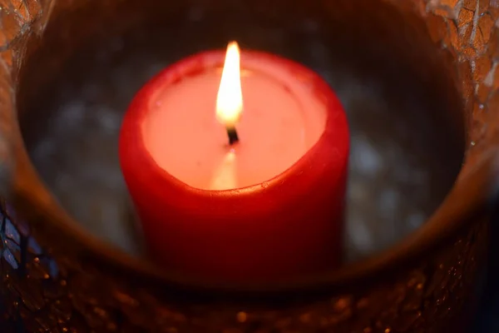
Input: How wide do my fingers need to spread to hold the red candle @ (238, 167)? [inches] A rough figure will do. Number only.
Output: 2
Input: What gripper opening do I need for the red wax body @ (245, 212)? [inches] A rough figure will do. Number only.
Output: 2
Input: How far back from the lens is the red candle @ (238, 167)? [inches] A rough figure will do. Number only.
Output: 8
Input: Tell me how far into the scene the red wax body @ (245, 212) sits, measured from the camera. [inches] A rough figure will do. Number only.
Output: 8
